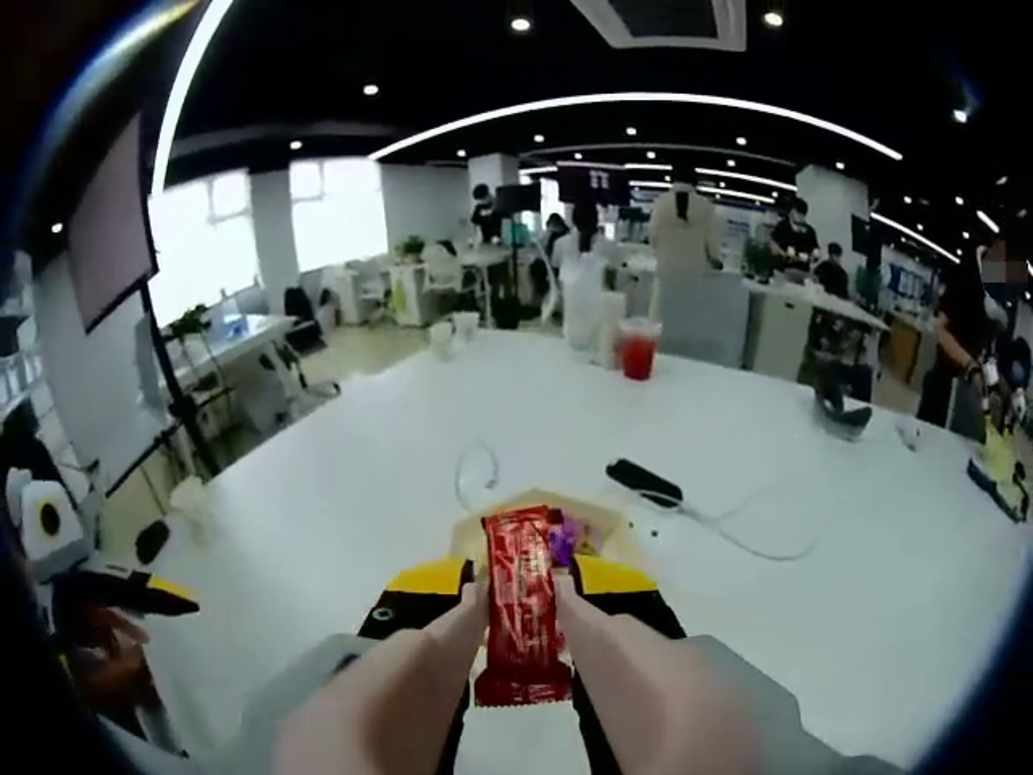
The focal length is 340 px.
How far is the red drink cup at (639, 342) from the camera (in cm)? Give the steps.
Physical size ≈ 13.5 cm
Opposite edges: (639, 318), (639, 380)
Size in the image = 380 − 318 = 62 px
Depth = focal length × physical size / size in the image = 340 × 13.5 / 62 = 74.0 cm
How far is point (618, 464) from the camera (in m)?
0.470
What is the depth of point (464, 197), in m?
5.919
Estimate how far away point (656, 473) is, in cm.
46.7
